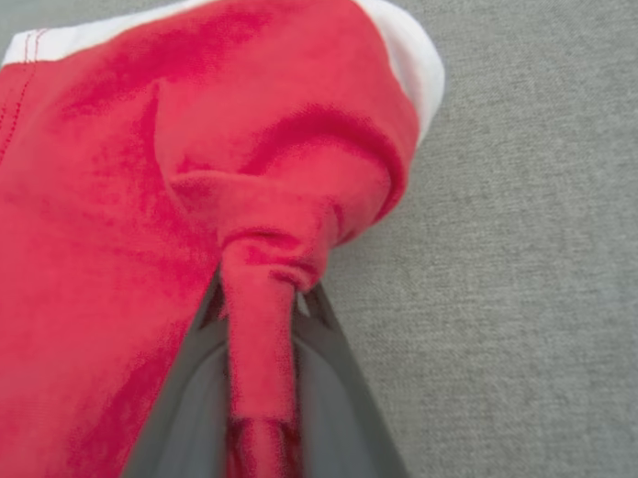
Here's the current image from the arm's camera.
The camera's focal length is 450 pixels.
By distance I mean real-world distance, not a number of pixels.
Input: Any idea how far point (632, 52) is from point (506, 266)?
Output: 9.1cm.
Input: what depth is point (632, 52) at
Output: 16.5cm.
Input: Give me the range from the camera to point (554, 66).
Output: 16.7cm.
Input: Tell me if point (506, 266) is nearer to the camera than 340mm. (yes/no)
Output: Yes.
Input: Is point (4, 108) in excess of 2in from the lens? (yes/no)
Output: Yes.
